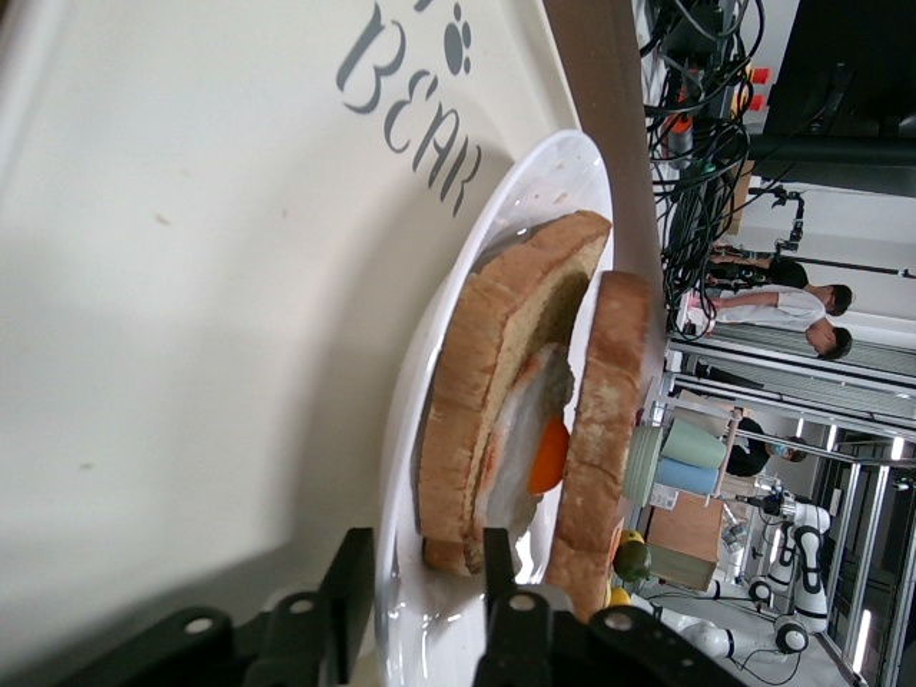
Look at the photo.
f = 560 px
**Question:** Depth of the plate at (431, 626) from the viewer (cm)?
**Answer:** About 19.7 cm

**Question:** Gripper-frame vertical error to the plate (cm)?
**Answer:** 3.9 cm down

